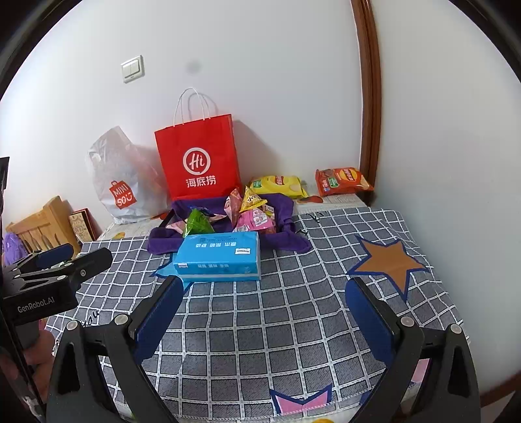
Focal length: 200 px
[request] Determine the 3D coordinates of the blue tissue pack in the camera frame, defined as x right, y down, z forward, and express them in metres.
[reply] (-0.075, 0.061, 0.334)
